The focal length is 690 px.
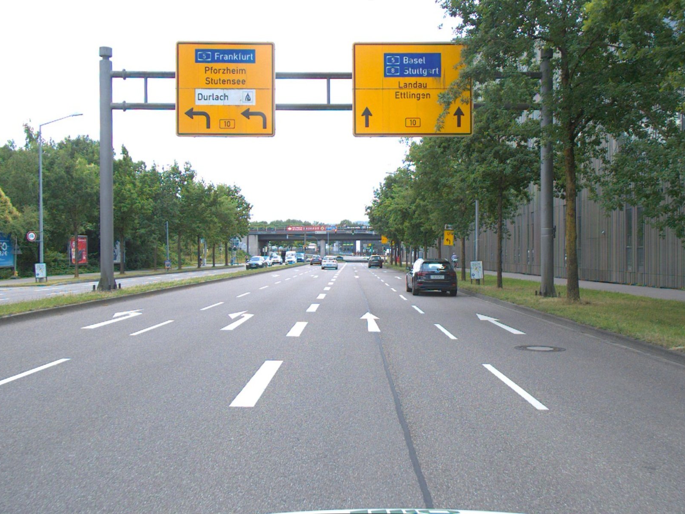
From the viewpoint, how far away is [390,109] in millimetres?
22780

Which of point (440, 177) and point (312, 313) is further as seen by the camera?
point (440, 177)

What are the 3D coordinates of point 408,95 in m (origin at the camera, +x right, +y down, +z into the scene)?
(2.18, -5.09, 22.78)

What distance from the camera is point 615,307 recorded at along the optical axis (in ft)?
58.6

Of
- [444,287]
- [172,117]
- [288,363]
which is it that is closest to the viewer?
[288,363]

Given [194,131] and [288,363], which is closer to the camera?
[288,363]

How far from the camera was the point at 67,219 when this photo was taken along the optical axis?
51.3 m

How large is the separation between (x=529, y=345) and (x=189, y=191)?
228 ft

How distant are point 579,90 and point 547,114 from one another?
435 cm

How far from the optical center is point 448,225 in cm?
4240

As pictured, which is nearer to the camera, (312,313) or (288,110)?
(312,313)

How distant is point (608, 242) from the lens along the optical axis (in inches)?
1384

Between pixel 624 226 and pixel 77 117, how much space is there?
33.4 metres

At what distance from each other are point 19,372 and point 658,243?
2715cm

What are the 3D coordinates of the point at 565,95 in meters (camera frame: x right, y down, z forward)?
(5.99, -4.14, 18.36)

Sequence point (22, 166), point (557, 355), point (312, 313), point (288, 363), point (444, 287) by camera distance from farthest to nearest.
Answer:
1. point (22, 166)
2. point (444, 287)
3. point (312, 313)
4. point (557, 355)
5. point (288, 363)

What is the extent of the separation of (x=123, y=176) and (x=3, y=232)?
1101cm

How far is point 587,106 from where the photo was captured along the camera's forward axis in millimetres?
19746

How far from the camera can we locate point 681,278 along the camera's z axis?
27.1 meters

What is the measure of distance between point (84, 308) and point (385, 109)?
36.1 feet

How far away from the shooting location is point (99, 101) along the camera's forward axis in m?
22.9

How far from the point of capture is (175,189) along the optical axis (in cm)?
7901

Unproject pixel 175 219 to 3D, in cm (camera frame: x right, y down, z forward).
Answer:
(-1704, -366, 7146)
